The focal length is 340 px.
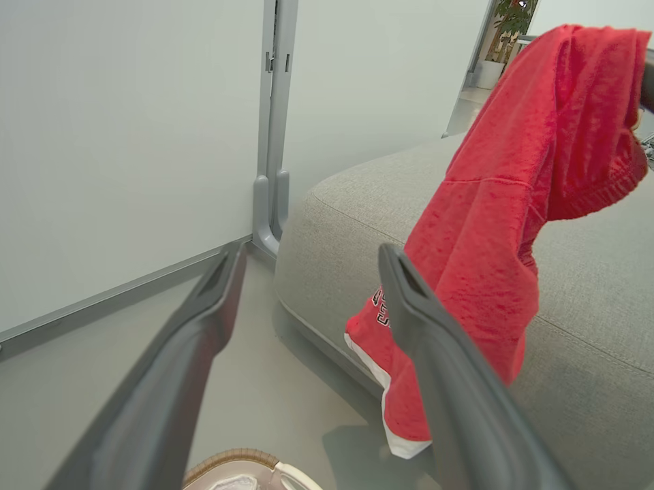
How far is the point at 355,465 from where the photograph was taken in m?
0.514

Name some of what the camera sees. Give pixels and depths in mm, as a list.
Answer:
- seat (602, 327): 354 mm

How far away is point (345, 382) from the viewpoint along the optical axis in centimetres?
63.2

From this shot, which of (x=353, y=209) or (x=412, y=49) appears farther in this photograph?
(x=412, y=49)

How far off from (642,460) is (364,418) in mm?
361

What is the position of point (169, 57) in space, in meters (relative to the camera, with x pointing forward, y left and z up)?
(0.498, 0.252, 0.304)

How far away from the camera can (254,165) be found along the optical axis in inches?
29.17

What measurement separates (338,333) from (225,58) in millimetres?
522

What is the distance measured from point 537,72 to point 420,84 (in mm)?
1079

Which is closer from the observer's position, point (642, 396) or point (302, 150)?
point (642, 396)

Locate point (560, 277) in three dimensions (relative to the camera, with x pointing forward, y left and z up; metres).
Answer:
(0.393, -0.268, -0.037)

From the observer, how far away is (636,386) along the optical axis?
32.7cm

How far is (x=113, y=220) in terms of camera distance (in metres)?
0.550

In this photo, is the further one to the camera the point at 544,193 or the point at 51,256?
the point at 51,256

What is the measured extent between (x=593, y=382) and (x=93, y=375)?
0.702m

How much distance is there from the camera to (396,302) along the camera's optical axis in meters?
0.088

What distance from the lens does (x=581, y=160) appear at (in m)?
0.170

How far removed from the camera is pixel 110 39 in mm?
425
